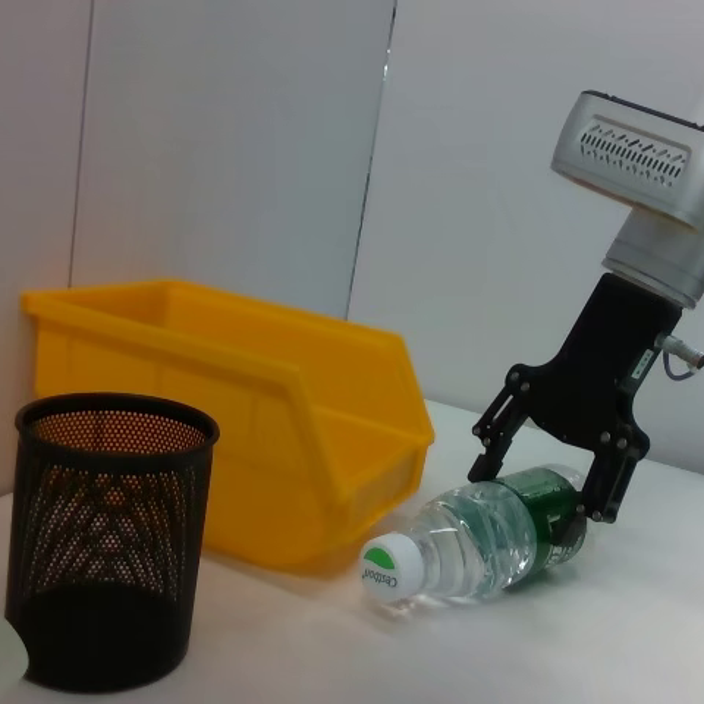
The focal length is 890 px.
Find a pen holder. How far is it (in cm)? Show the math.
Position in the image: (106, 541)
Endpoints: (10, 538), (200, 548)
Apparent span = sqrt((200 - 10)^2 + (548 - 538)^2) = 190 px
Physical span ≈ 7.6 cm
Depth = focal length * physical span / apparent span = 890 * 7.6 / 190 = 35.6 cm
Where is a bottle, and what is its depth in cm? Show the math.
Position in the image: (474, 541)
Endpoints: (454, 488), (497, 595)
Apparent span = sqrt((497 - 454)^2 + (595 - 488)^2) = 115 px
Physical span ≈ 6.2 cm
Depth = focal length * physical span / apparent span = 890 * 6.2 / 115 = 48.0 cm
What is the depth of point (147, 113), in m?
0.571
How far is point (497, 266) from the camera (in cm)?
86.2
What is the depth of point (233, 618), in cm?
44.0
